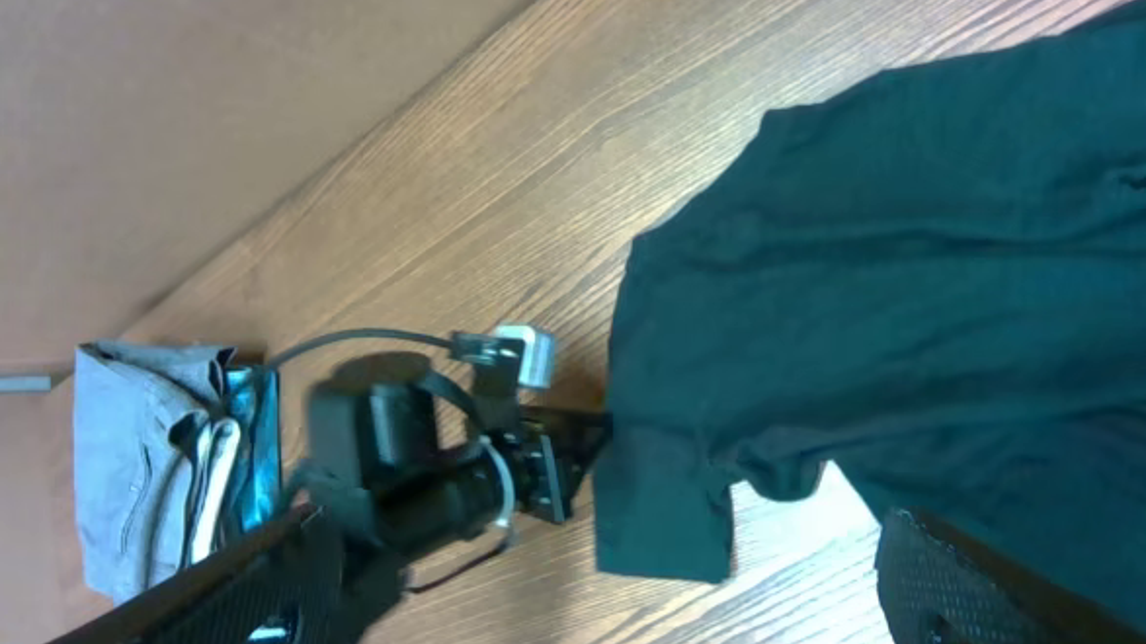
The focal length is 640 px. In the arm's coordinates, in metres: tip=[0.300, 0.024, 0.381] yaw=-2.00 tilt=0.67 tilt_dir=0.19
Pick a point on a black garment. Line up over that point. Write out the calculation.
Black garment: pixel (928, 309)
Spot straight below the gripper: (838, 411)
Error right in the picture ~ 0.059 m
Error up in the picture ~ 0.069 m
Picture right, in the arm's axes = (cos(yaw), sin(yaw)) = (cos(-2.00), sin(-2.00)) = (-0.416, -0.909)
Picture up, in the arm's axes = (-sin(yaw), cos(yaw)) = (0.909, -0.416)
Move = error right * picture right + error up * picture up = 0.059 * (-0.416, -0.909) + 0.069 * (0.909, -0.416) = (0.038, -0.082) m
Target = tip + move = (0.300, 0.024) + (0.038, -0.082) = (0.338, -0.058) m
Length of the move = sqrt(0.038**2 + (-0.082)**2) = 0.090 m
Lined up already (within 0.02 m)? 0.090 >= 0.02, so no
